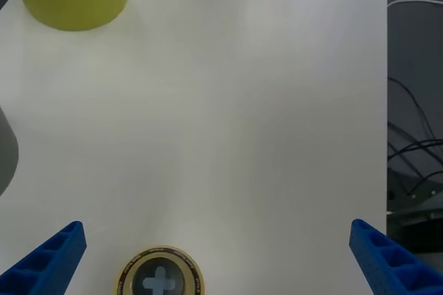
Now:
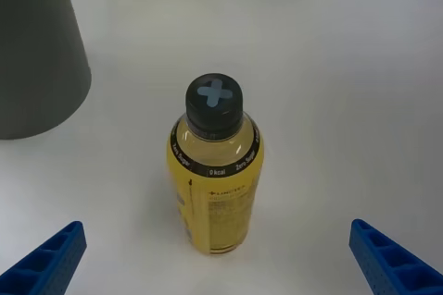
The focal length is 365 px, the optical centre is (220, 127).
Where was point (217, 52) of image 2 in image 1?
[149, 110]
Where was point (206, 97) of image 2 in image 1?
[151, 291]
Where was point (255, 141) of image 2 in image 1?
[196, 292]
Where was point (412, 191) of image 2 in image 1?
[331, 248]
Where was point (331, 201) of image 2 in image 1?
[263, 266]
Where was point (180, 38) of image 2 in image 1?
[110, 95]
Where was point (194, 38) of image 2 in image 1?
[125, 95]
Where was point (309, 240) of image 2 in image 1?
out of view
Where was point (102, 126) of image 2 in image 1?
[35, 206]
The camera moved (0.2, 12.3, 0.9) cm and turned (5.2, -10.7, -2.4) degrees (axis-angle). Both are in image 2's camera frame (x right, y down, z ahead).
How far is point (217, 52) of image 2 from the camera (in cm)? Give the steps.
Match in image 1: (149, 110)
Lens distortion: small
Corrected for the turn = (149, 110) rotated by (-5.2, 10.7, 2.4) degrees = (218, 142)
Parallax in y = 142 - 52 = 90 px
Pixels from centre = 142 - 127 = 15 px
Depth = (focal length * move down - pixels from centre * move ahead) / parallax = (365 * 12.3 - 15 * 0.9) / 90 = (4489.5 - 13.5) / 90 = 4476 / 90 = 49.7 cm
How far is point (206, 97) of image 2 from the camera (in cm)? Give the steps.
Match in image 1: (151, 291)
Lens distortion: small
Corrected for the turn = (151, 291) rotated by (-5.2, 10.7, 2.4) degrees = (211, 327)
Parallax in y = 327 - 97 = 230 px
Pixels from centre = 327 - 127 = 200 px
Depth = (focal length * move down - pixels from centre * move ahead) / parallax = (365 * 12.3 - 200 * 0.9) / 230 = (4489.5 - 180) / 230 = 4309.5 / 230 = 18.7 cm
